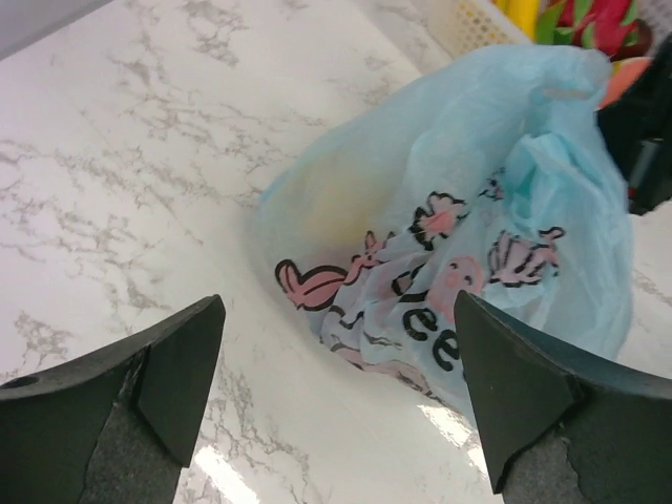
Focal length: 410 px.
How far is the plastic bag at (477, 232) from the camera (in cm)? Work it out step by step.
Actual size ~ 23.0 cm
Opposite edges: (301, 309), (618, 172)
Size in pixels = sqrt((618 - 301)**2 + (309 - 172)**2) = 345 px
Distance = focal length * actual size / size in pixels = 410 * 23.0 / 345 = 27.3 cm
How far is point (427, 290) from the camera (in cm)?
23.4
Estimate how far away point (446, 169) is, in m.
0.246
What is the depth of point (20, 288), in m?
0.353
